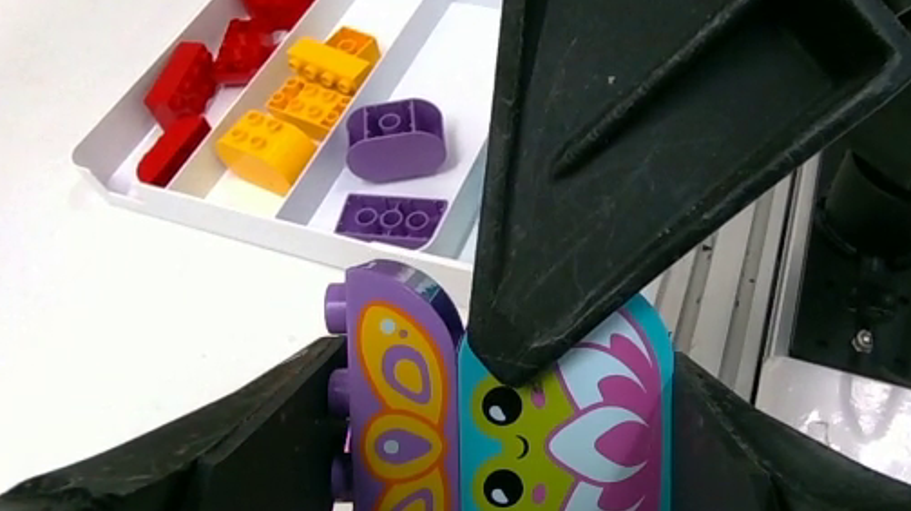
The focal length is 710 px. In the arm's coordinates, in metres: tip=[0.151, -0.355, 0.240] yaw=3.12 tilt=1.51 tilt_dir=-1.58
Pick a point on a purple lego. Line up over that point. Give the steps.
Purple lego: pixel (399, 134)
Going straight down, the gripper lands at: (501, 365)
Error right in the image ≈ -0.087 m
Error up in the image ≈ 0.255 m
Image right, in the arm's axes = (cos(yaw), sin(yaw)) = (cos(3.12), sin(3.12)) = (-1.000, 0.022)
Image up, in the arm's axes = (-sin(yaw), cos(yaw)) = (-0.022, -1.000)
Move = error right × image right + error up × image up = -0.087 × (-1.000, 0.022) + 0.255 × (-0.022, -1.000) = (0.081, -0.257) m
Goal = tip + move = (0.151, -0.355) + (0.081, -0.257) = (0.232, -0.612) m
Length of the move = √(0.081² + (-0.257)²) = 0.269 m
Lined up already (within 0.02 m)? 0.269 ≥ 0.02, so no
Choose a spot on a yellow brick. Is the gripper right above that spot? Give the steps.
Yellow brick: pixel (263, 147)
Going straight down, the gripper lands at: (501, 365)
Error right in the image ≈ -0.173 m
Error up in the image ≈ 0.253 m
Image right, in the arm's axes = (cos(yaw), sin(yaw)) = (cos(3.12), sin(3.12)) = (-1.000, 0.022)
Image up, in the arm's axes = (-sin(yaw), cos(yaw)) = (-0.022, -1.000)
Move = error right × image right + error up × image up = -0.173 × (-1.000, 0.022) + 0.253 × (-0.022, -1.000) = (0.167, -0.257) m
Goal = tip + move = (0.151, -0.355) + (0.167, -0.257) = (0.318, -0.612) m
Length of the move = √(0.167² + (-0.257)²) = 0.306 m
Lined up (within 0.02 m)? 0.306 ≥ 0.02, so no
